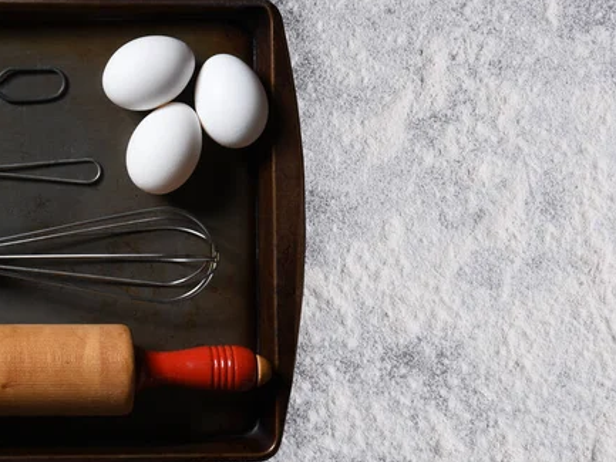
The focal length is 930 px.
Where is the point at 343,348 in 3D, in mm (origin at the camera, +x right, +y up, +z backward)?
(31, -104, -820)

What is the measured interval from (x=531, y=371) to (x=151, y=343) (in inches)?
13.1

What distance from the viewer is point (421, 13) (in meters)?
0.85

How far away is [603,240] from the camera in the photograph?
841 mm

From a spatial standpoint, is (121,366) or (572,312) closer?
(121,366)

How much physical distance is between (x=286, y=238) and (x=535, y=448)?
0.29 metres

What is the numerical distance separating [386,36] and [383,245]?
19 cm

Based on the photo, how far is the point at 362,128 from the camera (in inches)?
32.7

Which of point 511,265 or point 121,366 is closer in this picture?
point 121,366

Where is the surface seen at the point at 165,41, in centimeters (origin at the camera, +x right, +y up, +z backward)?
(-11, 15, -74)

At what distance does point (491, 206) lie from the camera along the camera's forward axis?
2.73ft

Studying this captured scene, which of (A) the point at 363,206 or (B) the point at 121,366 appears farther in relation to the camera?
(A) the point at 363,206

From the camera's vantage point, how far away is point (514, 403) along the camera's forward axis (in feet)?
2.70

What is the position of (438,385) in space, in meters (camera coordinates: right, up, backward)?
(0.12, -0.14, -0.82)

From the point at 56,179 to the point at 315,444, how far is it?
1.04 ft

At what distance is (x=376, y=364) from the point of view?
82cm

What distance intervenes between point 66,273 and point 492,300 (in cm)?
37

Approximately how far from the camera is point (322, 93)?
32.8 inches

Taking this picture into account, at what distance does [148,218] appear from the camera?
0.76 m

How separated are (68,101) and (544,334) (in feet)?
1.50

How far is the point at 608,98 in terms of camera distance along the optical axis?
2.80ft
